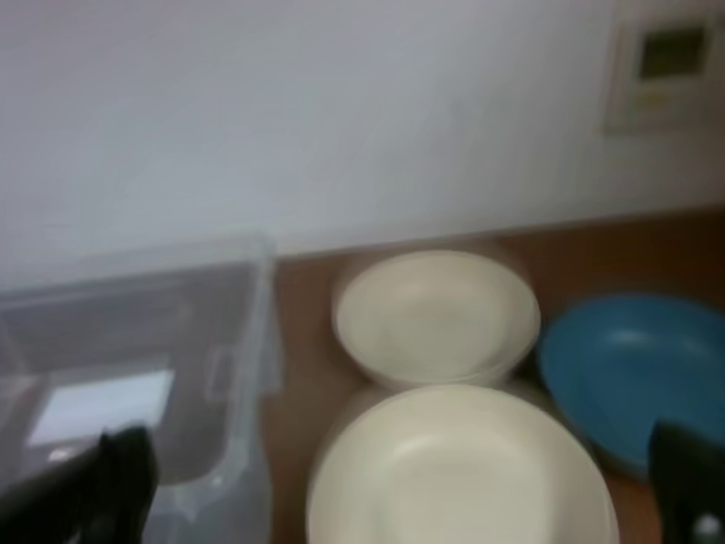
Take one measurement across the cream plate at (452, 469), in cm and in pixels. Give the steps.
True size ≈ 19.6 cm
Edges: (320, 464), (594, 464)
Size in pixels = 594 − 320 = 274 px
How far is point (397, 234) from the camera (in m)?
0.677
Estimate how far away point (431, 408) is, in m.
0.402
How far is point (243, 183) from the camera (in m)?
0.614
